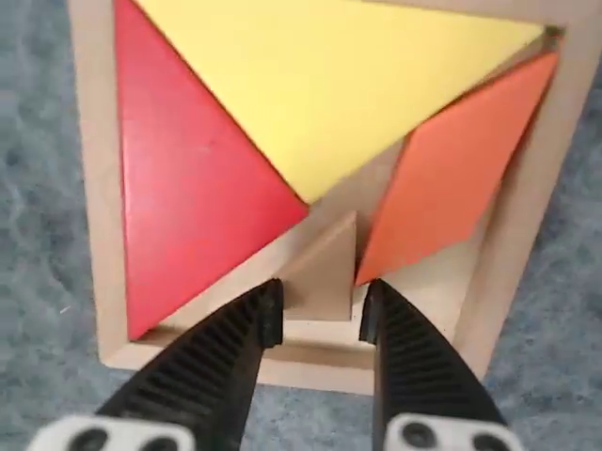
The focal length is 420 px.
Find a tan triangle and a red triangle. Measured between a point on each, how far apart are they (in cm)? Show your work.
Tan triangle: at (325, 268), depth ≈ 12.3 cm
Red triangle: at (189, 189), depth ≈ 11.1 cm
Gap in the image plane ≈ 4.2 cm
Depth gap = 12.3 − 11.1 = 1.2 cm
Straight-line distance = √(gap in the image plane² + depth gap²) = √(4.2² + 1.2²) = 4.4 cm
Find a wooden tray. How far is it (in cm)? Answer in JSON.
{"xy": [104, 189], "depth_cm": 11.2}
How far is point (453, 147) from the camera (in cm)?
10.8
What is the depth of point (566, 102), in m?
0.104
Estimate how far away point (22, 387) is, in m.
0.148
